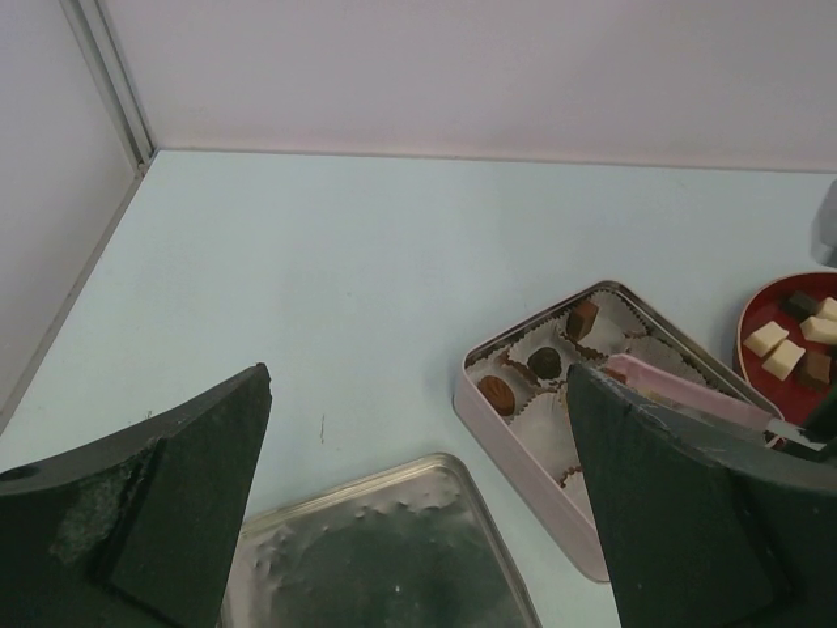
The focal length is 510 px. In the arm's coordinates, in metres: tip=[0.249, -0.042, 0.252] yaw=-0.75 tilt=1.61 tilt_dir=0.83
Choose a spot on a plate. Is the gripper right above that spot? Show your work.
Plate: pixel (794, 399)
Going straight down, the gripper lands at: (403, 593)
Offset right in the picture: about 0.339 m
Offset up in the picture: about 0.156 m
Picture right, in the arm's axes = (cos(yaw), sin(yaw)) = (cos(-0.75), sin(-0.75)) = (0.732, -0.682)
Picture up, in the arm's axes = (-sin(yaw), cos(yaw)) = (0.682, 0.732)
Move = offset right * picture right + offset up * picture up = 0.339 * (0.732, -0.682) + 0.156 * (0.682, 0.732) = (0.355, -0.117) m
Goal = tip + move = (0.249, -0.042) + (0.355, -0.117) = (0.604, -0.159) m
Distance to move = sqrt(0.355^2 + (-0.117)^2) = 0.374 m
Lined up (within 0.02 m)? 0.374 >= 0.02, so no
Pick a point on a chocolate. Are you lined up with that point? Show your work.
Chocolate: pixel (492, 386)
Going straight down, the gripper lands at: (403, 593)
Offset right in the picture: about 0.068 m
Offset up in the picture: about 0.150 m
Picture right, in the arm's axes = (cos(yaw), sin(yaw)) = (cos(-0.75), sin(-0.75)) = (0.732, -0.682)
Picture up, in the arm's axes = (-sin(yaw), cos(yaw)) = (0.682, 0.732)
Move = offset right * picture right + offset up * picture up = 0.068 * (0.732, -0.682) + 0.150 * (0.682, 0.732) = (0.152, 0.063) m
Goal = tip + move = (0.249, -0.042) + (0.152, 0.063) = (0.401, 0.021) m
Distance to move = sqrt(0.152^2 + 0.063^2) = 0.165 m
Lined up (within 0.02 m)? 0.165 >= 0.02, so no
